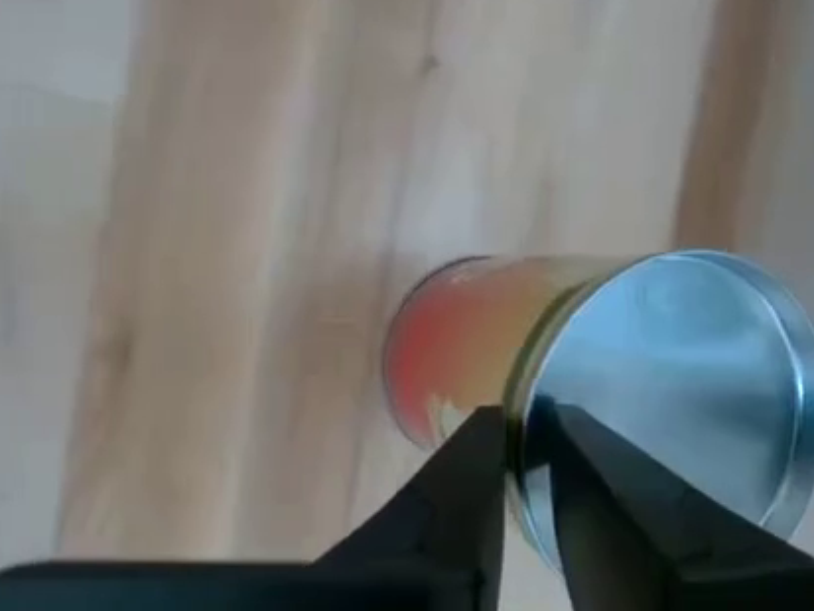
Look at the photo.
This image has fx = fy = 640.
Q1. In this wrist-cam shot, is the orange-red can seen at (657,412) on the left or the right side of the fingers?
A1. Right

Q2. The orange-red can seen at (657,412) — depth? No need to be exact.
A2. 12 cm

